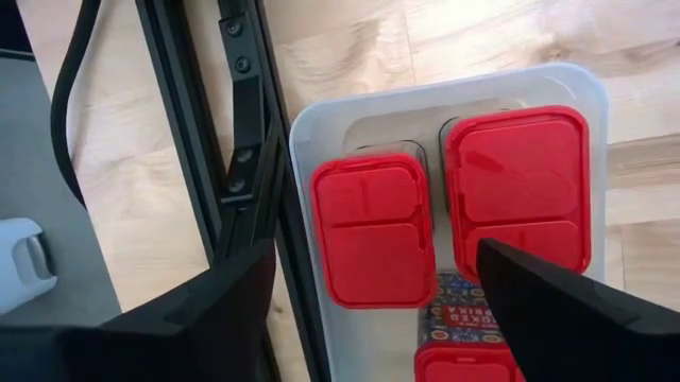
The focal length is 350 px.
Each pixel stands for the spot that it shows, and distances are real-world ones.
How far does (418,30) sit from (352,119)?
8.3 cm

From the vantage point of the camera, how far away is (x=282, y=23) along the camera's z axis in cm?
21.6

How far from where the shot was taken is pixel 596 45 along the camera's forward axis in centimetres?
17.8

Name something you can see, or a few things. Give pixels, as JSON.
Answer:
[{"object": "clear tray", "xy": [303, 126]}]

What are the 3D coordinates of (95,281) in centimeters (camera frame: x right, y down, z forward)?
(-106.4, 37.6, 146.4)

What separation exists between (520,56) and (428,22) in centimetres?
5.4

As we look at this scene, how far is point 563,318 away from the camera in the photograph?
0.069 meters

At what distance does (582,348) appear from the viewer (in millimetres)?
64

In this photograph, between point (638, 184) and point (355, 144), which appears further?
point (638, 184)

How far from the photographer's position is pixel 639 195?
0.617 feet

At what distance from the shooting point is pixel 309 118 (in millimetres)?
157

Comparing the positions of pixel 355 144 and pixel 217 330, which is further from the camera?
pixel 355 144

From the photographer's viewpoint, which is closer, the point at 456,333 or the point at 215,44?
the point at 456,333

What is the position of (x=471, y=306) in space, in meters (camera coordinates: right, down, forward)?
(0.066, 0.057, 0.176)

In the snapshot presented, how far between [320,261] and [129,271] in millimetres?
220

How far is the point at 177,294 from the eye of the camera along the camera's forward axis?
0.068 metres

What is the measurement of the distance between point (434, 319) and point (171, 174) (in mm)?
214

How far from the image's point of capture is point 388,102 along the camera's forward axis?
0.152m
